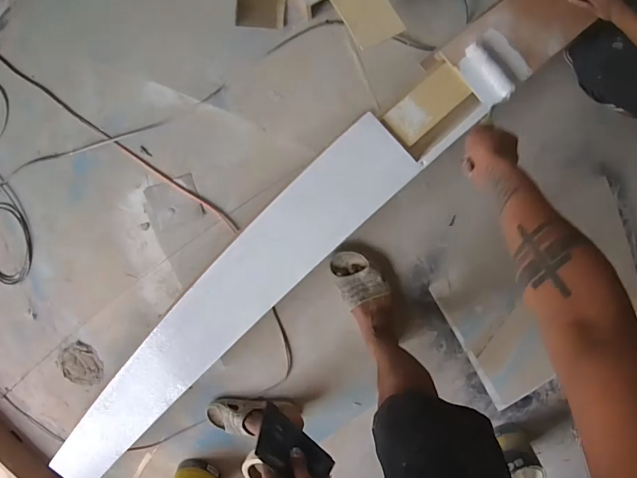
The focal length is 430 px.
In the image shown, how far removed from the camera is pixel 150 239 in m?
1.048

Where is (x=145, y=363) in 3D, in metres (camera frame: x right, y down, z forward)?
(-0.401, 0.272, 0.904)

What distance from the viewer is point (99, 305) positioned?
1111 millimetres

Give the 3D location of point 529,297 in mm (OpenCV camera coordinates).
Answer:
(201, 52, 376)

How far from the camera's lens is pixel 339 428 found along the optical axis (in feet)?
3.822

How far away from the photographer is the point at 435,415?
0.594m

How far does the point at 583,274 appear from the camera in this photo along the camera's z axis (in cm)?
33.1

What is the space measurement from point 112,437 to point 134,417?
0.111m

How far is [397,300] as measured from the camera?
3.525ft

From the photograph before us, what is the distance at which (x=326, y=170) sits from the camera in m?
0.789

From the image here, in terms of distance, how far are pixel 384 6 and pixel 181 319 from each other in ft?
2.539

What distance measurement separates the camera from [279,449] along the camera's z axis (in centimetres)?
56.2

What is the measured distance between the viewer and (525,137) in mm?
975

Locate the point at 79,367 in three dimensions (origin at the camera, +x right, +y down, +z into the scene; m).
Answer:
(-0.745, 0.369, 1.143)

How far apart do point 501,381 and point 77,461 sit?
1272 millimetres
